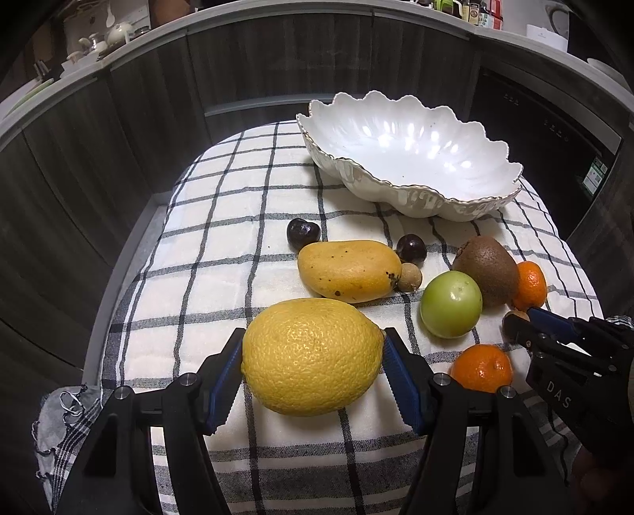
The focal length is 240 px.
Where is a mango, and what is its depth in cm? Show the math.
Position in the image: (359, 270)
Endpoints: (299, 274), (401, 269)
Apparent size = √((401 - 299)² + (274 - 269)²) = 102 px
Physical size ≈ 7.4 cm
Depth = focal length × physical size / apparent size = 240 × 7.4 / 102 = 17.4 cm
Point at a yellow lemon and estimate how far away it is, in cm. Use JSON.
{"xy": [311, 355], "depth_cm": 8.2}
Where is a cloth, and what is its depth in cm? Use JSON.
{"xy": [221, 262], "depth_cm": 21.0}
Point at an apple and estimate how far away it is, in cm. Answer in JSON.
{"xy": [452, 299], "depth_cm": 14.0}
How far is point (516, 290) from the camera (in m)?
0.151
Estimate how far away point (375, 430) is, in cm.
12.8
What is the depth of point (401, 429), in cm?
12.6
